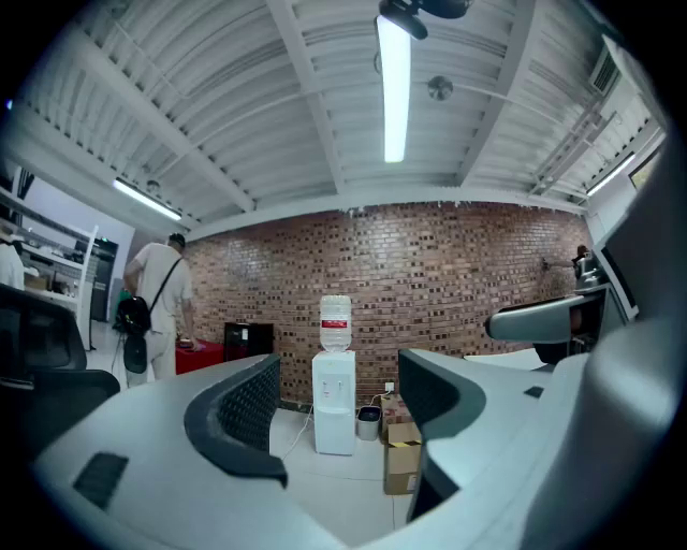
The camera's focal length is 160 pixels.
[INFO] closer one (the point at (361, 268), the point at (262, 207)): the point at (361, 268)
[INFO] depth reading for the point at (308, 249): 6.4 feet
[INFO] the point at (376, 401) distance from lens: 4.7 feet
[INFO] camera range to the point at (274, 221): 7.0 feet
[INFO] nearest to cam (the point at (205, 337)|the point at (467, 146)): the point at (467, 146)
[INFO] point-to-point distance the point at (361, 268)–the point at (467, 146): 6.8 feet
[INFO] distance between the point at (262, 207) and the point at (308, 249): 4.0 feet
